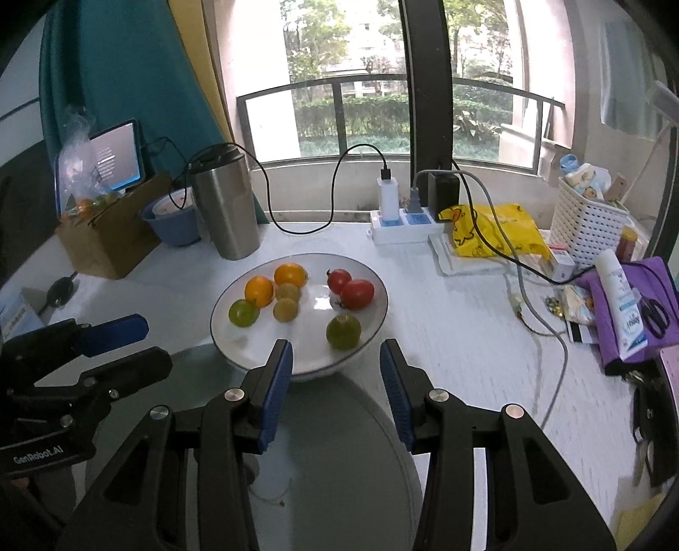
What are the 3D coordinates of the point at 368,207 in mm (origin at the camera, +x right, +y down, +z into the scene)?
(246, -533, 1950)

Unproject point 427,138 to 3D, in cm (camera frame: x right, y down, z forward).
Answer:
(16.0, -24.4, 39.5)

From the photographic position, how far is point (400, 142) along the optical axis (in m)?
1.704

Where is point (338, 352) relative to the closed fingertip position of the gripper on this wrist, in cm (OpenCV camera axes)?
(0.1, 3.0, 9.1)

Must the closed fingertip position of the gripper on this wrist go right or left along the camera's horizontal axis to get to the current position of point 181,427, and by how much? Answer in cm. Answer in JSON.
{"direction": "left", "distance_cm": 5.0}

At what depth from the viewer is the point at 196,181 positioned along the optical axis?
0.308 m

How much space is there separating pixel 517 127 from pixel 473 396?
2.126m

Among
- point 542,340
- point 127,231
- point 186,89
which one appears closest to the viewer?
point 542,340

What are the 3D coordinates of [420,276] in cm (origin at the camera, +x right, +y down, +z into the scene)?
(10.4, 0.0, 30.9)

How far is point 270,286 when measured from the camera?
0.283m

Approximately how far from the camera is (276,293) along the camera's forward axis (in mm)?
275

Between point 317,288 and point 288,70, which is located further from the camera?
point 288,70

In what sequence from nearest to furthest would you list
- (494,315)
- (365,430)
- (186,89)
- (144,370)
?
(144,370) → (365,430) → (494,315) → (186,89)

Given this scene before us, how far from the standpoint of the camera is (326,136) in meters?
1.753

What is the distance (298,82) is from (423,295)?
1908 millimetres

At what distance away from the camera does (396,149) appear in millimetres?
1747

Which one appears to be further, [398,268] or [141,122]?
[141,122]

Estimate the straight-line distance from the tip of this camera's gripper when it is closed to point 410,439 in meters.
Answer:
0.068

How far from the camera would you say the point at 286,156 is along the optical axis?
1.890 metres

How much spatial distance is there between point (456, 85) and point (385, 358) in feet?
6.591

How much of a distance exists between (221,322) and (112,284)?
0.331m

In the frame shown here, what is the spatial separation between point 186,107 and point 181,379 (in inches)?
15.91

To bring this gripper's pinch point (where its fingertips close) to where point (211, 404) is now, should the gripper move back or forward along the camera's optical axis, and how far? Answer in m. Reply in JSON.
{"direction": "back", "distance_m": 0.059}

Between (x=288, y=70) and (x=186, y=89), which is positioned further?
(x=288, y=70)

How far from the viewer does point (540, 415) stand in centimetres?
14.3

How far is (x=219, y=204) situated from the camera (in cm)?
32.9

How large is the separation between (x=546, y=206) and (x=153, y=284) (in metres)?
2.352
